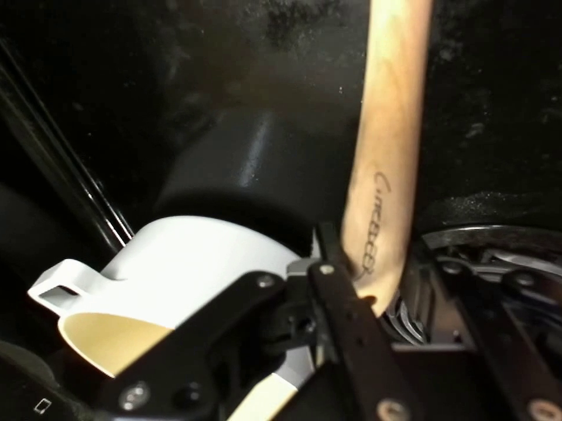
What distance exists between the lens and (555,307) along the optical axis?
107 millimetres

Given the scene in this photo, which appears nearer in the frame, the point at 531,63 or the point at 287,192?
the point at 531,63

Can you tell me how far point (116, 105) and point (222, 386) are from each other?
0.275m

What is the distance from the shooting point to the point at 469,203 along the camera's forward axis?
0.941 ft

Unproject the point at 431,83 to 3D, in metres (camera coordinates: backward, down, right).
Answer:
(-0.231, -0.069, 0.082)

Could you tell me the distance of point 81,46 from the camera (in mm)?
288

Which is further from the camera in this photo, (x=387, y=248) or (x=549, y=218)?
(x=549, y=218)

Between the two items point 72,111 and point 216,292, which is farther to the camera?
point 72,111

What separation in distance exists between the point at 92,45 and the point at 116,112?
5.5 centimetres

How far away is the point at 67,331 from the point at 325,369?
358 millimetres

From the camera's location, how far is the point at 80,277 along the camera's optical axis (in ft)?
1.008

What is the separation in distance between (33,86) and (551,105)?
349mm

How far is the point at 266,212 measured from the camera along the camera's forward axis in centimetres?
36.7

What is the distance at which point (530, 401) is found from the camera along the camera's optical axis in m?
0.069

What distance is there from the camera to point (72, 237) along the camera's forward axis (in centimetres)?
42.7

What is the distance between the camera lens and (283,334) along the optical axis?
0.119 metres

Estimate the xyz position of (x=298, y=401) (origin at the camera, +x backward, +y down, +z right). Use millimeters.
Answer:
(-82, 37, 3)
